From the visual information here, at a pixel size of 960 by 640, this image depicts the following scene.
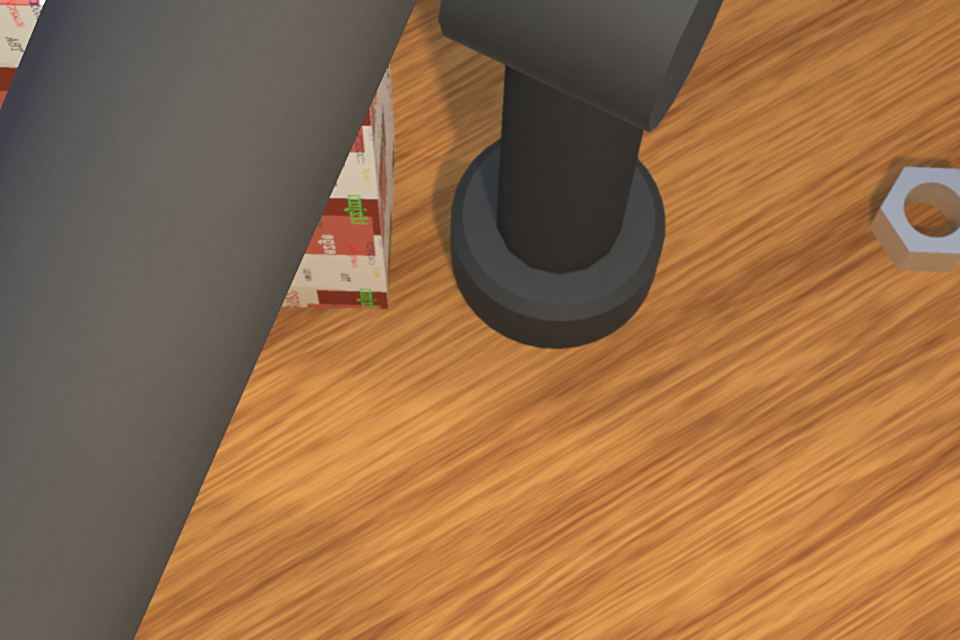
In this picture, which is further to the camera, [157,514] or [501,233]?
[501,233]

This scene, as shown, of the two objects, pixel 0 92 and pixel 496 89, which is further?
pixel 496 89

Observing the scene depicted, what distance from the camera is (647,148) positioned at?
62.6 centimetres

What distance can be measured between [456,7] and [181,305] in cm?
24.1

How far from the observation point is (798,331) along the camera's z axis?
1.975 ft

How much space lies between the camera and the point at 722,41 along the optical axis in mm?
642

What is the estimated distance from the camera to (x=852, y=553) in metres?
0.575

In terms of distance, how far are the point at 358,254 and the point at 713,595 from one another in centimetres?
16.0

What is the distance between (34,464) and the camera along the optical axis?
20.6cm

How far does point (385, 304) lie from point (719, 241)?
0.120 m

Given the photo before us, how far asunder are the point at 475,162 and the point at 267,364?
9.9cm

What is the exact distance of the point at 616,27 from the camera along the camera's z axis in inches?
16.46

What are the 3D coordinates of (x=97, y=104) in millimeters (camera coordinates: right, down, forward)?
(-44, -25, 201)

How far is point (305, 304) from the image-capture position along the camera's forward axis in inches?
23.59

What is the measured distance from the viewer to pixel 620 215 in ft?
1.817

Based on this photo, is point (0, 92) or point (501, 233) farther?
point (501, 233)

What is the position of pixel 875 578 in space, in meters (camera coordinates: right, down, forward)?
(0.130, 0.085, 0.572)

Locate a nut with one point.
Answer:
(904, 237)
